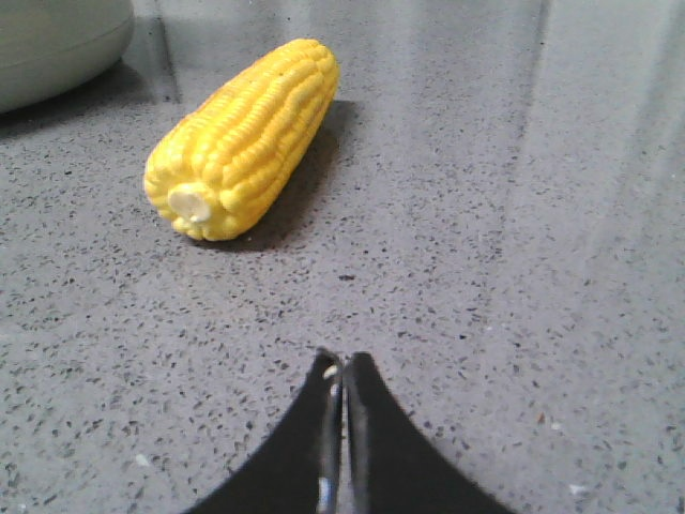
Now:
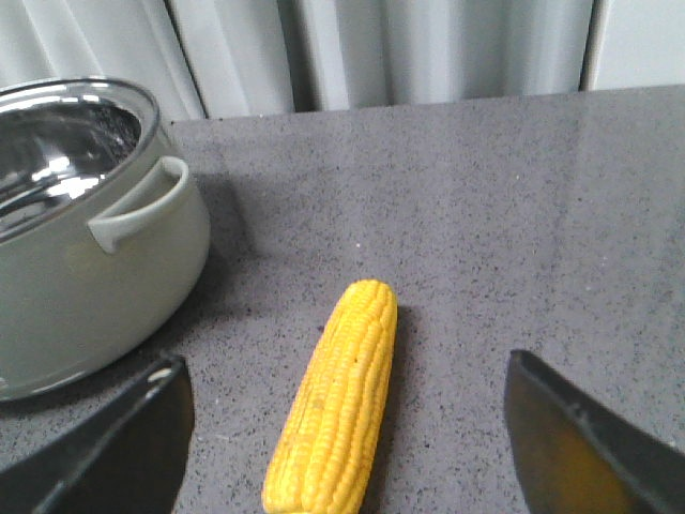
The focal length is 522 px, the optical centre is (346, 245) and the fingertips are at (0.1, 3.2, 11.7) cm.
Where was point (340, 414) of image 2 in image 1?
[255, 102]
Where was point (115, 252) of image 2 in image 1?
out of view
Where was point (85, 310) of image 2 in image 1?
out of view
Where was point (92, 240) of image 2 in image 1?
out of view
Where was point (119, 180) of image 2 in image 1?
out of view
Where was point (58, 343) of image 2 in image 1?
out of view
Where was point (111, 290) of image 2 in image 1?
out of view
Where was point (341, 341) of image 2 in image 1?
[267, 62]
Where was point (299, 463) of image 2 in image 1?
[194, 126]
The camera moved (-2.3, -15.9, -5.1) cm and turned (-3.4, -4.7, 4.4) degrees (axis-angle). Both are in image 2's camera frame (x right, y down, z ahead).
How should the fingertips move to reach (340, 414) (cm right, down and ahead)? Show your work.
Same point in image 1: (255, 102)
Lens distortion: small
Corrected for the turn = (255, 102) rotated by (3.4, 4.7, -4.4) degrees = (285, 76)
Disparity in y = 76 - 414 = -338 px
Pixels from centre = 76 - 245 = -169 px
Depth = (focal length * move down - pixels from centre * move ahead) / disparity = (522 * (-15.9) - (-169) * (-5.1)) / (-338) = (-8299.8 - 861.9) / (-338) = -9161.7 / (-338) = 27.1 cm
Right of the camera = (x - centre x) * depth / focal length = (340 - 346) * 27.1 / 522 = -0.3 cm
Down from the camera = (y - centre y) * depth / focal length = (414 - 245) * 27.1 / 522 = 8.8 cm
From the fingertips = (right, down, depth) - fingertips = (-0.3, 8.8, 27.1) - (0.1, 3.2, 11.7) = (-0.4, 5.6, 15.4) cm
Between the fingers? no
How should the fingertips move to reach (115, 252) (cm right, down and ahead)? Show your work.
Same point in image 1: out of view, so can't triangulate
Depth ~ 31.6 cm
Right of the camera = (x - centre x) * depth / focal length = (115 - 346) * 31.6 / 522 = -14.0 cm
Down from the camera = (y - centre y) * depth / focal length = (252 - 245) * 31.6 / 522 = 0.4 cm
From the fingertips = (right, down, depth) - fingertips = (-14.0, 0.4, 31.6) - (0.1, 3.2, 11.7) = (-14.1, -2.8, 19.9) cm
Between the fingers? no
